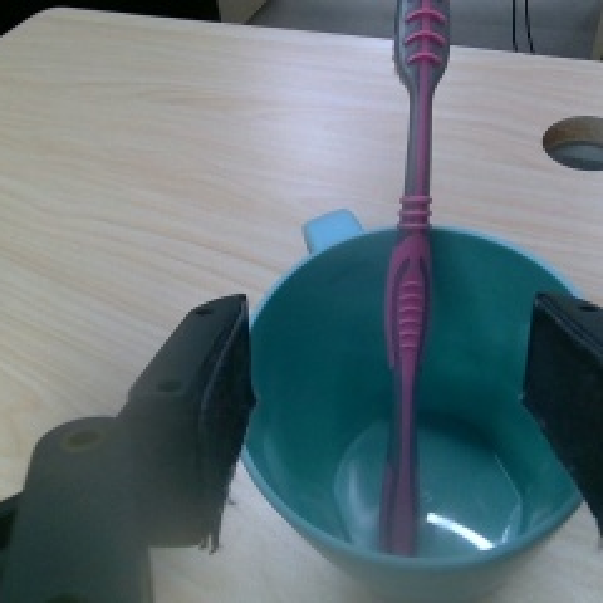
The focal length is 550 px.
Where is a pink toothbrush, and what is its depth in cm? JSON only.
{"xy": [408, 275], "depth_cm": 14.8}
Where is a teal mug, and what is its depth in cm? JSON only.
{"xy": [325, 393], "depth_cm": 17.9}
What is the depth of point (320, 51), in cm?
41.7
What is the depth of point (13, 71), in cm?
48.1
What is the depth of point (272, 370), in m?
0.149
